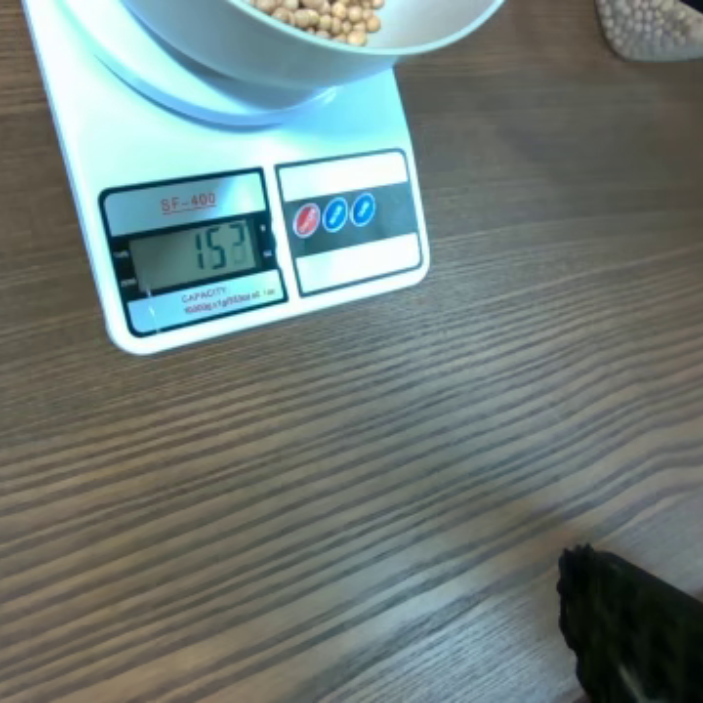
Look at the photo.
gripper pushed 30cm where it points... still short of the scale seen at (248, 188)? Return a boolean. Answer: False
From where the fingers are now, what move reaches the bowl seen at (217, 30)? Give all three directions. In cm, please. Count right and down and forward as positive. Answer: [-1.9, -7.6, 13.6]
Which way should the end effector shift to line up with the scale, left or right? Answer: left
